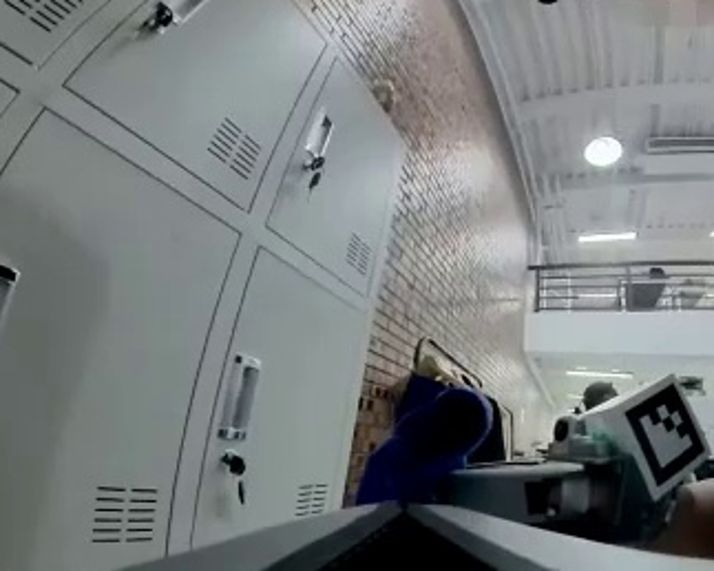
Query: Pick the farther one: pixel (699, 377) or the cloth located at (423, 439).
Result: pixel (699, 377)
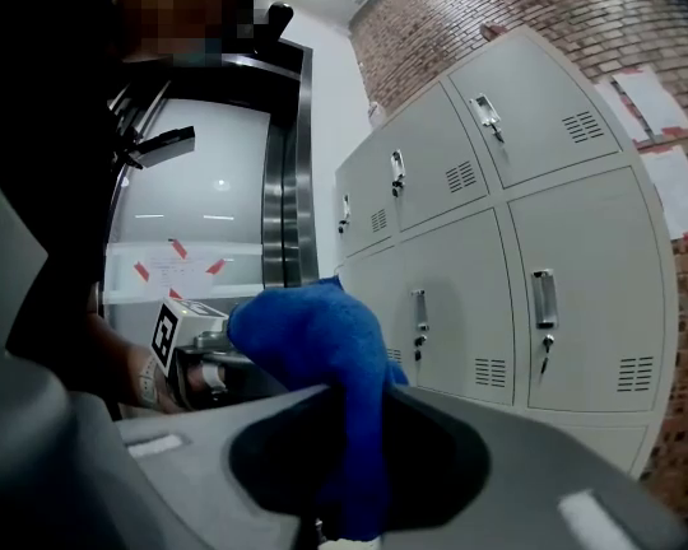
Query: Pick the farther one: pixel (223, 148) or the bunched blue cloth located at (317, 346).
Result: pixel (223, 148)
